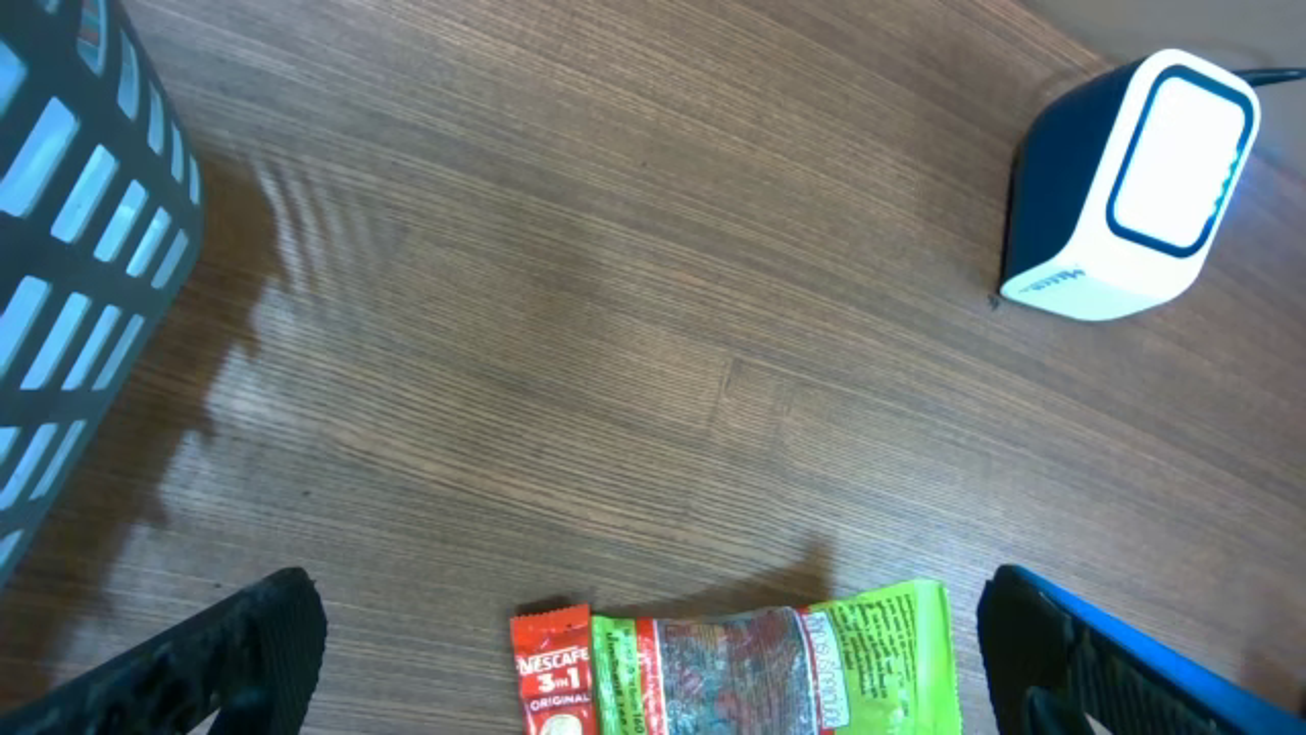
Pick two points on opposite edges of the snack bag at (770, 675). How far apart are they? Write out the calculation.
Physical size ≈ 16.3 cm
Edges: (596, 695), (951, 655)
Apparent size = √((951 - 596)² + (695 - 655)²) = 357 px
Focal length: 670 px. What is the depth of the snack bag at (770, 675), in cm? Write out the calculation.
Distance from the camera = focal length × physical size / apparent size = 670 × 16.3 / 357 = 30.6 cm
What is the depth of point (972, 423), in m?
0.372
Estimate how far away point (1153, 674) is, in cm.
6.4
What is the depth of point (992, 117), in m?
0.400
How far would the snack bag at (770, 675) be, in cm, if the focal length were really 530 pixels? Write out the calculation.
Distance from the camera = focal length × physical size / apparent size = 530 × 16.3 / 357 = 24.2 cm
